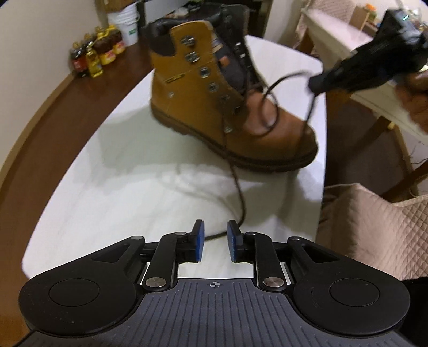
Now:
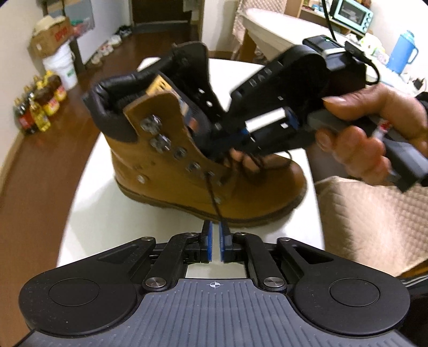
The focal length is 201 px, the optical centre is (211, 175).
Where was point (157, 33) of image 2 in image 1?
hidden
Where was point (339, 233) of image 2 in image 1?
[345, 239]
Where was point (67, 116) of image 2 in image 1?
[121, 69]
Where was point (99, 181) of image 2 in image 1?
[135, 105]
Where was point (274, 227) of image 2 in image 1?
[277, 179]
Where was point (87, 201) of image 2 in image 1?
[119, 117]
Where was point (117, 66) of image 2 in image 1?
hidden
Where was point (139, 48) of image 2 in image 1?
hidden
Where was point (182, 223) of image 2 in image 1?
[194, 151]
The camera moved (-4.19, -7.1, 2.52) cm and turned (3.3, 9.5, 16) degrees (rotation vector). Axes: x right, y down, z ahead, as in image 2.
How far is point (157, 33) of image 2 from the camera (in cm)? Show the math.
Same point in image 1: hidden, so can't triangulate
Depth ≈ 233.0 cm
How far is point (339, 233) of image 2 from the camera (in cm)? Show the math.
Same point in image 1: (345, 239)
Lens distortion: too large to triangulate
Depth ≈ 55.2 cm
